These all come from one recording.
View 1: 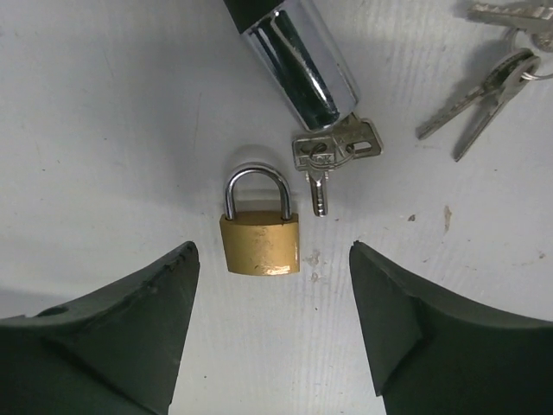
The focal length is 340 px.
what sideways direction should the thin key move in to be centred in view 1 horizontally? Left.
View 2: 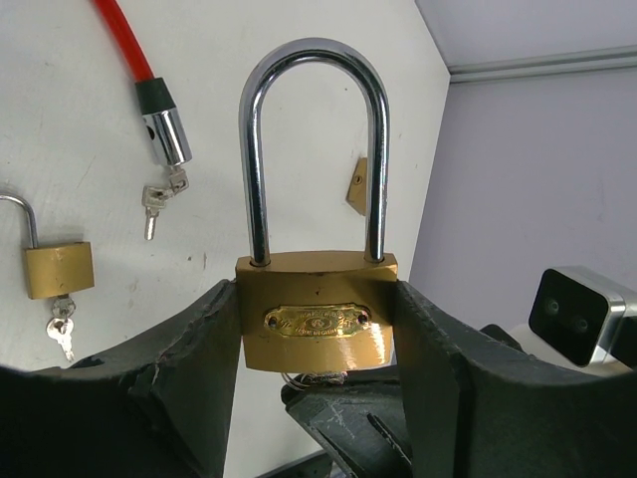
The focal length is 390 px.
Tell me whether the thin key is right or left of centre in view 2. Left.
